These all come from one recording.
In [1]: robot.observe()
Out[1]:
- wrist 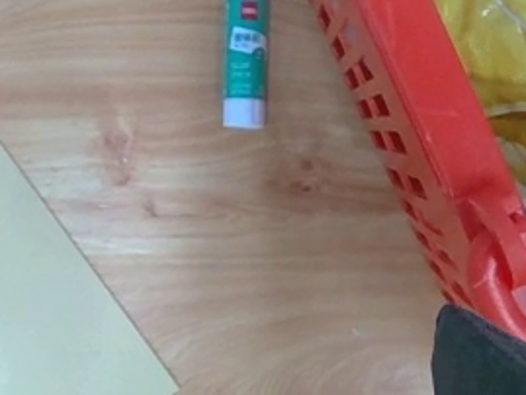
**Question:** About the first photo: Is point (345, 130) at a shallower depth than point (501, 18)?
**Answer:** No.

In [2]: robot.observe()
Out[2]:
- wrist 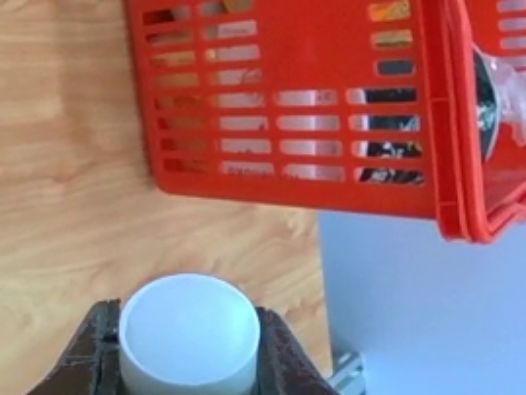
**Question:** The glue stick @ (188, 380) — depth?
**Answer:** 0.099 m.

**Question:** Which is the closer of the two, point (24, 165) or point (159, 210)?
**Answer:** Point (24, 165).

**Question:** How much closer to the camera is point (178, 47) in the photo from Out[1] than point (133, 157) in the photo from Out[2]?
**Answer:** 0.182 m.

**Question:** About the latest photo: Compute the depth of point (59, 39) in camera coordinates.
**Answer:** 0.530 m.

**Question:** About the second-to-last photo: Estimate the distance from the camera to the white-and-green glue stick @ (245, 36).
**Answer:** 0.392 m.

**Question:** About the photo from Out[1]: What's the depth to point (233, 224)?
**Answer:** 0.412 m.

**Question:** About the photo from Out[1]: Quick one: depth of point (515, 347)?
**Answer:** 0.124 m.

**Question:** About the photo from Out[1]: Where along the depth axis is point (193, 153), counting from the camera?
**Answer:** 0.410 m.

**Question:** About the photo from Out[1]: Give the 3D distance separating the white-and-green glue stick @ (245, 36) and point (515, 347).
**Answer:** 0.288 m.

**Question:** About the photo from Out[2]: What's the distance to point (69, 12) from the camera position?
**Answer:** 0.538 m.

